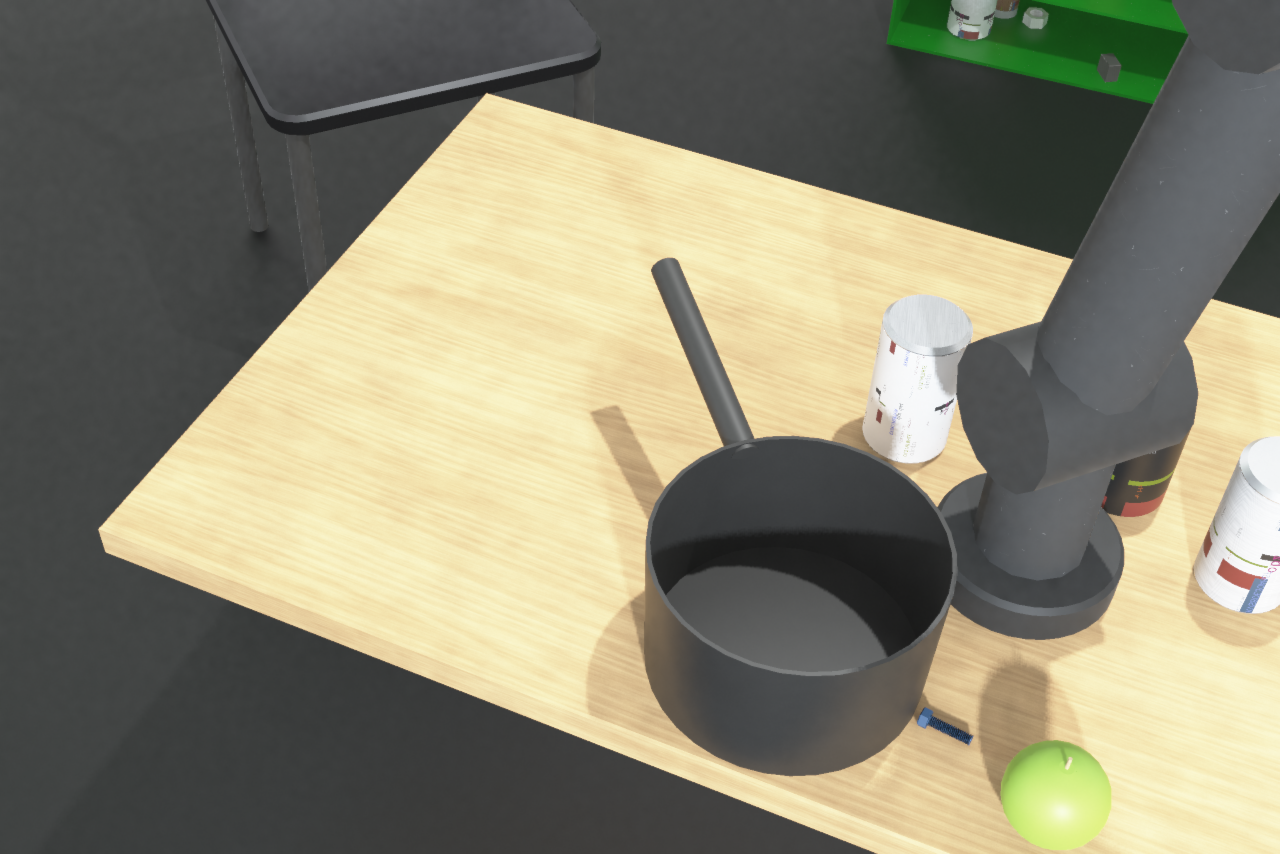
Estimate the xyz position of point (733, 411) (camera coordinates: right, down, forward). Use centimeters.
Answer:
(6.4, -1.1, 112.2)

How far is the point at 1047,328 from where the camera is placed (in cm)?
100.3

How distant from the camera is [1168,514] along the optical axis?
122.9 cm

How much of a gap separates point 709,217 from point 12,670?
1049 mm

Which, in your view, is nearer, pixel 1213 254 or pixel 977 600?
pixel 1213 254

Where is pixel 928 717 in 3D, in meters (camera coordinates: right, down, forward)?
(0.191, 0.193, 1.079)

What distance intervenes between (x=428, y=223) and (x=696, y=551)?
452 millimetres

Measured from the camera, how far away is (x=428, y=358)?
132.2 cm

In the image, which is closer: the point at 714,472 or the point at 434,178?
the point at 714,472

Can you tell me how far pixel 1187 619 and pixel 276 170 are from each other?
1.844 m

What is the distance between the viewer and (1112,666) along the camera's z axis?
1.129 meters

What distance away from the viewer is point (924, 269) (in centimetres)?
142.1

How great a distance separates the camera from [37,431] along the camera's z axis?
2.205 m

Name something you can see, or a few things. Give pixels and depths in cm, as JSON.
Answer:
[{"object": "can", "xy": [915, 378], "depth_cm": 118.8}, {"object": "pot", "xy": [787, 586], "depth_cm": 116.4}]

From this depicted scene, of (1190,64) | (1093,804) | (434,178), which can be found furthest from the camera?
(434,178)

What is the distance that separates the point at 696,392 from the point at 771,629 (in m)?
0.243

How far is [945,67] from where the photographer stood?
2896 millimetres

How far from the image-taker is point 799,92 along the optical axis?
2827 millimetres
